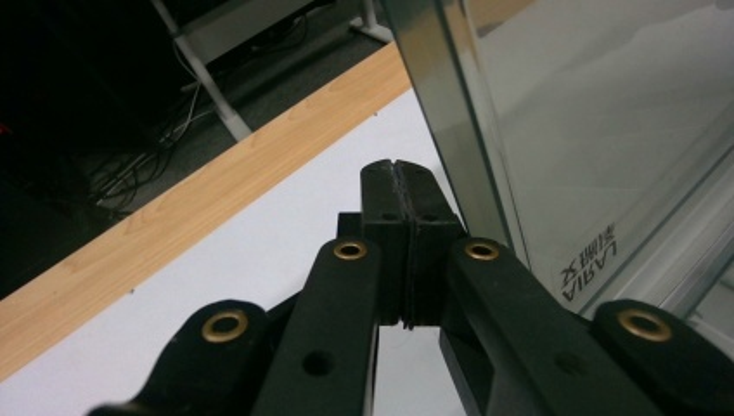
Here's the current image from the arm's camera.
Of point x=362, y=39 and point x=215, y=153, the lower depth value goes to point x=215, y=153.
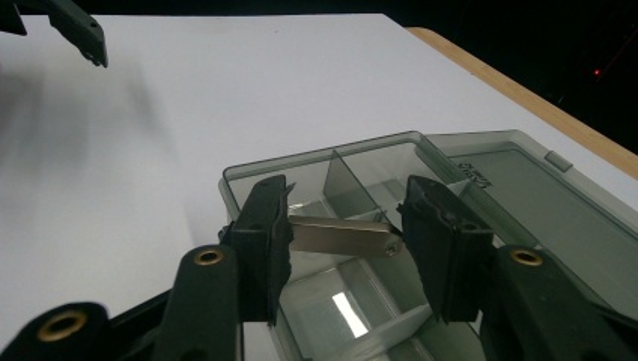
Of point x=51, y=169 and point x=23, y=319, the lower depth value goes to point x=23, y=319.
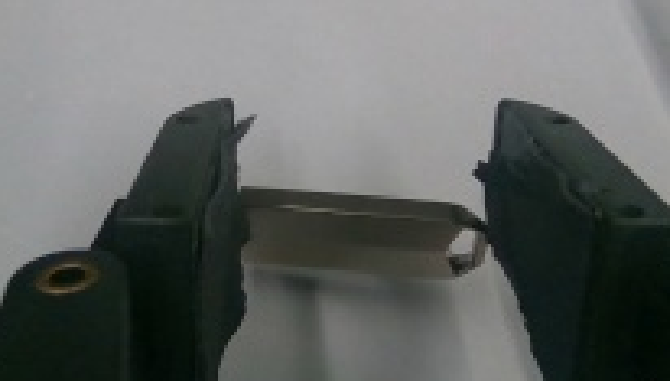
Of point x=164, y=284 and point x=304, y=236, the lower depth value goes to point x=164, y=284.
